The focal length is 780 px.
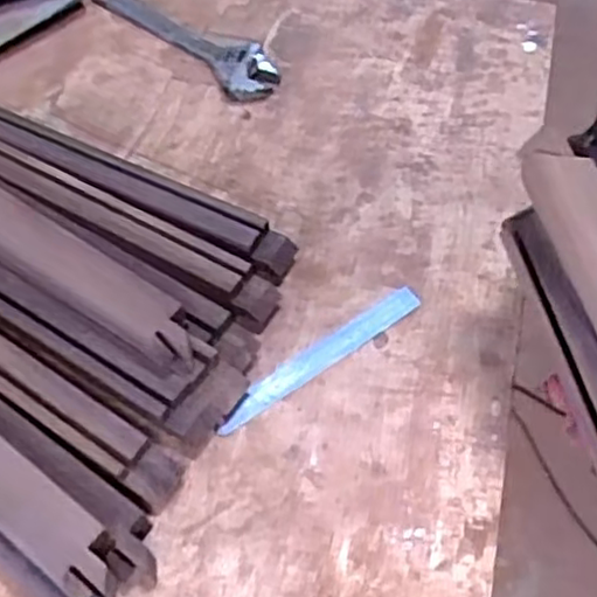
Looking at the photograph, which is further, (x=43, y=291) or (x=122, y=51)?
(x=122, y=51)

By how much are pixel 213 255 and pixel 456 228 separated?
190 mm

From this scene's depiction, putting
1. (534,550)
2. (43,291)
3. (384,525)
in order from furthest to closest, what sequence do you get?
1. (534,550)
2. (43,291)
3. (384,525)

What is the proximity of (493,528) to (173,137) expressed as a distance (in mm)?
399

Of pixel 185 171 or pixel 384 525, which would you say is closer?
pixel 384 525

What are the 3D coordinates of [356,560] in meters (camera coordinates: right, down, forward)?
(0.035, 0.154, 0.475)

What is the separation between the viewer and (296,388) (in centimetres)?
53.8

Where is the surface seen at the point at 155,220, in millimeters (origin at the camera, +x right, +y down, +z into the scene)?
(-104, -58, 574)

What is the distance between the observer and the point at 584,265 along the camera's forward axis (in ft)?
1.345

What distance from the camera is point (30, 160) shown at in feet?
2.005

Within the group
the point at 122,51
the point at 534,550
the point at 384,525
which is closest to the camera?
the point at 384,525

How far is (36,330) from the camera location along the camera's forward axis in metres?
0.537

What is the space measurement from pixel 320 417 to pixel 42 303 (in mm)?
203

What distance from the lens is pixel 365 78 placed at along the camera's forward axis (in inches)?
27.48

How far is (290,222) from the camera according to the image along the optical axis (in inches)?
24.00

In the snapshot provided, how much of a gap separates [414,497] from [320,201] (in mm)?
245

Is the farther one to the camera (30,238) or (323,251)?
(323,251)

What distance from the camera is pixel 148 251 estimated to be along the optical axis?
561 millimetres

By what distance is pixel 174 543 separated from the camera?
487 mm

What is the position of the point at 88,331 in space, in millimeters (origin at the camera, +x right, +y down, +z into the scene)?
(-138, 21, 526)

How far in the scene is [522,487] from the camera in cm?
117.0

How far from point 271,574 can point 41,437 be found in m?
0.163

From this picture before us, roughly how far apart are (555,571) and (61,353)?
0.848 m
